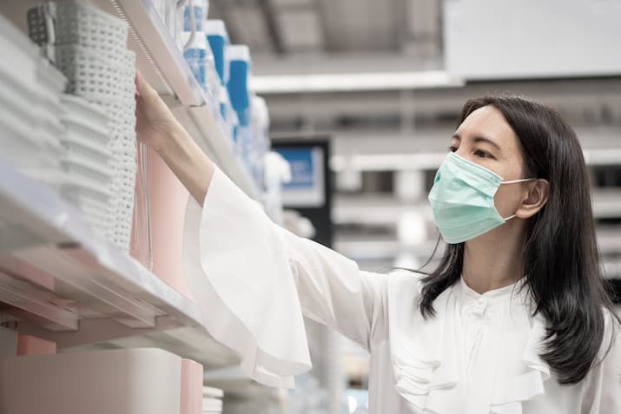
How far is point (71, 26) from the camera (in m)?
1.473
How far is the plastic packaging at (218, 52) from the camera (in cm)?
230.5
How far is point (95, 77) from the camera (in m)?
1.463
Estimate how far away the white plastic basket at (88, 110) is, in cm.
143.7
